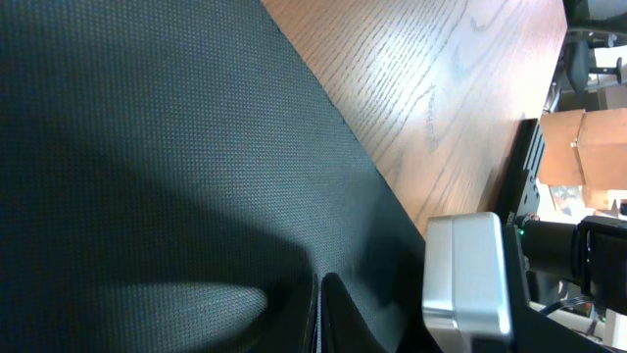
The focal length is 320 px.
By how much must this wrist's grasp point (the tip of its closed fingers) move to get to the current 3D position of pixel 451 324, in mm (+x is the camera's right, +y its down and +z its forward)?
(43, 11, 2)

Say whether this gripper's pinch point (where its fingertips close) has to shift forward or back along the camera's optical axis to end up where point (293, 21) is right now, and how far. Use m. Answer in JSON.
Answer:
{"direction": "forward", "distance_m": 0.105}

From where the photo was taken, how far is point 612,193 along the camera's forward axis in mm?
2858

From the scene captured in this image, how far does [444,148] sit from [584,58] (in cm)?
356.0

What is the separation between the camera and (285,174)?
0.317ft

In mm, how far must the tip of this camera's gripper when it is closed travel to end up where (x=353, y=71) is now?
184

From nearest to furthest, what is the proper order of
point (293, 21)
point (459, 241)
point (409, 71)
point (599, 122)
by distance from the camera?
point (459, 241) < point (293, 21) < point (409, 71) < point (599, 122)

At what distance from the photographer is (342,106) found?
0.23m

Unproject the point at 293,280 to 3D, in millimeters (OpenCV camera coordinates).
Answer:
(-7, 31, 94)

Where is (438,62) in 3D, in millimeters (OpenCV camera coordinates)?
(124, -116, 320)

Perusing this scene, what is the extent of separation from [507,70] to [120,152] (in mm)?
517

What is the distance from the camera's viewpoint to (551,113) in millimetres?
3053

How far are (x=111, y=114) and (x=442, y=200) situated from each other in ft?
1.04

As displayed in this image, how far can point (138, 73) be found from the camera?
2.78 inches

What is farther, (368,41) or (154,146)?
(368,41)

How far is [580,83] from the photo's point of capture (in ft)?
9.51

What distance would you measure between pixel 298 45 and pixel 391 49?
101 mm

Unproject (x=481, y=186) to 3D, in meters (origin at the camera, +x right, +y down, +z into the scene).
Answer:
(0.208, 0.012, 0.397)

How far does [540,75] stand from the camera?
0.56 meters

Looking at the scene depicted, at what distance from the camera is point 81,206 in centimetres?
6.5

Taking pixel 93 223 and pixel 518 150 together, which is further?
pixel 518 150

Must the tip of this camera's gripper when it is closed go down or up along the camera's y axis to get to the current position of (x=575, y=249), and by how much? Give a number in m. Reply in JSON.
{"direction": "down", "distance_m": 0.045}

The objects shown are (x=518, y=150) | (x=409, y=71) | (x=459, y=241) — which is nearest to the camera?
(x=459, y=241)

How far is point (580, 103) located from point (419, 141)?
3.85 m

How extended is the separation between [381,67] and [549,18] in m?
0.54

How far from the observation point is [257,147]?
0.298 ft

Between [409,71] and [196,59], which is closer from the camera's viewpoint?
[196,59]
